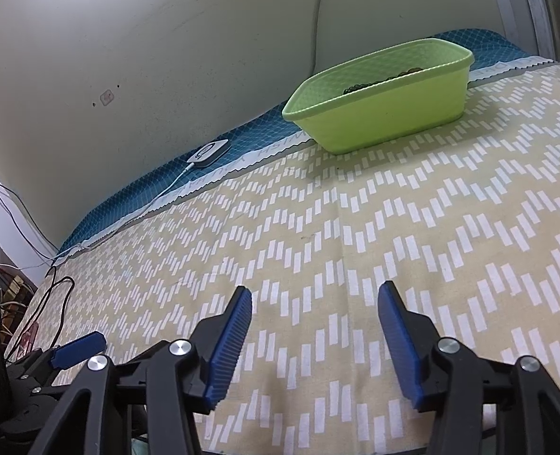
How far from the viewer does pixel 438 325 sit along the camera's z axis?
0.098m

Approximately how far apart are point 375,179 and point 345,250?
0.060m

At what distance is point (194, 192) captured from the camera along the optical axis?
366mm

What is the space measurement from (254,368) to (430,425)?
0.085 meters

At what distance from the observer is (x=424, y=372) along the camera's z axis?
6.5 cm

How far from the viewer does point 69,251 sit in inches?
23.08

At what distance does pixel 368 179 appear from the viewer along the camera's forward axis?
190 mm

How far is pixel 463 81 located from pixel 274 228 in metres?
0.177

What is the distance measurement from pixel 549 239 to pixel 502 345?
0.053m

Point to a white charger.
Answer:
(209,152)

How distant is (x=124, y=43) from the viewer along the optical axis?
0.395m

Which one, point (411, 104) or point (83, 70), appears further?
point (83, 70)

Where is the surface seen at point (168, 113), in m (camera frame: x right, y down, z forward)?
(-0.210, -0.206, 0.485)

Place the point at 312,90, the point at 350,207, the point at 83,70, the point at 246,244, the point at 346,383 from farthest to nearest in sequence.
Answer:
the point at 83,70 → the point at 312,90 → the point at 246,244 → the point at 350,207 → the point at 346,383

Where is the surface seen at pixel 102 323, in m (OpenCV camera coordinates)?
(-0.186, 0.098, 0.251)

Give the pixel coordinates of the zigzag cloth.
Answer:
(453, 219)

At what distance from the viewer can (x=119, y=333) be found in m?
0.221

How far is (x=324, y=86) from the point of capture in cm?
32.3

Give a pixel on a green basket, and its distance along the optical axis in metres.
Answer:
[382, 110], 0.194 metres

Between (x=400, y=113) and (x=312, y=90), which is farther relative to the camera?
(x=312, y=90)
